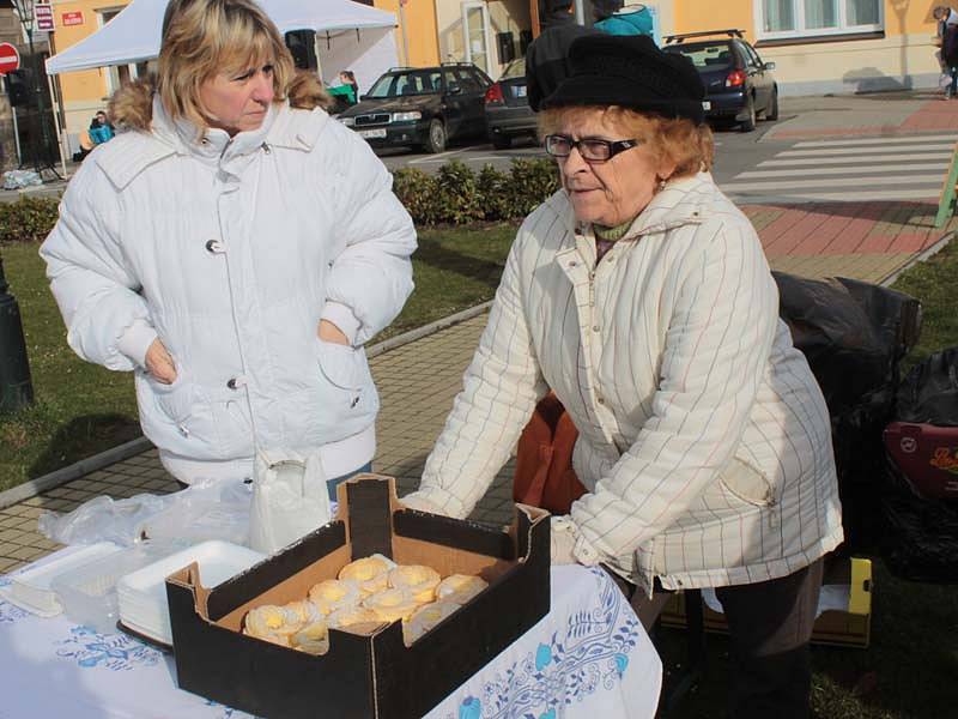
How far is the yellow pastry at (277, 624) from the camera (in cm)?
202.9
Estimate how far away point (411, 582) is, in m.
2.227
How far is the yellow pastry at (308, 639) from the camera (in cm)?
201.4
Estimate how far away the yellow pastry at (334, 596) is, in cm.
218.4
